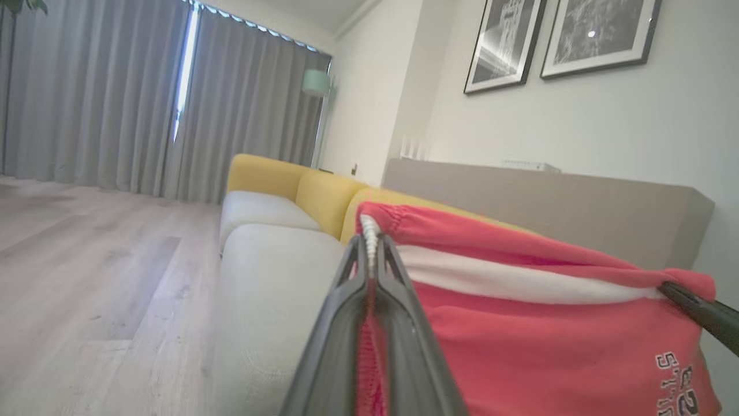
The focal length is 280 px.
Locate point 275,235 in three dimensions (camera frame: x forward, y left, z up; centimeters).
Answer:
(129.1, 42.9, -6.7)

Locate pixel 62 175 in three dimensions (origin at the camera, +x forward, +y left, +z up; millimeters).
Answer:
(2583, 2970, 441)

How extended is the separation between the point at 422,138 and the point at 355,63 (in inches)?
50.60

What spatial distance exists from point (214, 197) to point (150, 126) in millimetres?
943

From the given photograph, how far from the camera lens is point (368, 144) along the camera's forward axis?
2252mm

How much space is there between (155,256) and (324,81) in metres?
2.29

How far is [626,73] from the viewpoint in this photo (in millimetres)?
1032

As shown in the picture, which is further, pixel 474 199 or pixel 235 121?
pixel 235 121

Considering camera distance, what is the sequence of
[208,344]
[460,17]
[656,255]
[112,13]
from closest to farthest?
[656,255] < [208,344] < [460,17] < [112,13]

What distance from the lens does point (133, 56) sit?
2650 millimetres

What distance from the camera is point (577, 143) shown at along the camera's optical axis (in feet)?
3.82

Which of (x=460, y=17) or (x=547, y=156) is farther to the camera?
(x=460, y=17)

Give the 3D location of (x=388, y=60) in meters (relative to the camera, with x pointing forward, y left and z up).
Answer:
(2.132, -0.147, 1.218)

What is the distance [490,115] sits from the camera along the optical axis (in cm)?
158.6

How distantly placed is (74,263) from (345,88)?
2542 mm

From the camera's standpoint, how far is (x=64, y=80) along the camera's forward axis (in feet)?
8.03

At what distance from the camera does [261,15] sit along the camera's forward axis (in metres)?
3.04

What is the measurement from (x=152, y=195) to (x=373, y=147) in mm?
2495

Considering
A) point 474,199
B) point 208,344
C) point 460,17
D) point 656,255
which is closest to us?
point 656,255

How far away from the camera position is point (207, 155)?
3121 millimetres

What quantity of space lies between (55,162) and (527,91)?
3.97 meters

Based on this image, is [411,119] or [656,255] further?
[411,119]

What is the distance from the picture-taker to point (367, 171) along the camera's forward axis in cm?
218.6
